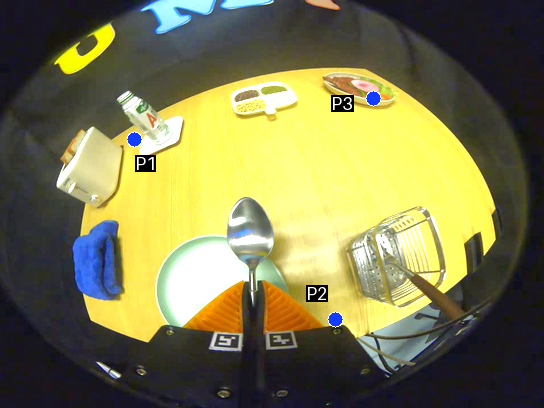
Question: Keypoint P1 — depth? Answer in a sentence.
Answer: In this image, the depth of keypoint P1 is roughly 17.3in.

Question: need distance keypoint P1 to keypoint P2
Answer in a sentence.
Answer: The 3D distance between keypoint P1 and keypoint P2 comes to 28.7in.

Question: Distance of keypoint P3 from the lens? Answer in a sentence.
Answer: From the lens, keypoint P3 is about 12.8in away.

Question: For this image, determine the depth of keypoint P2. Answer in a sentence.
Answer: The depth at keypoint P2 is 7.1in.

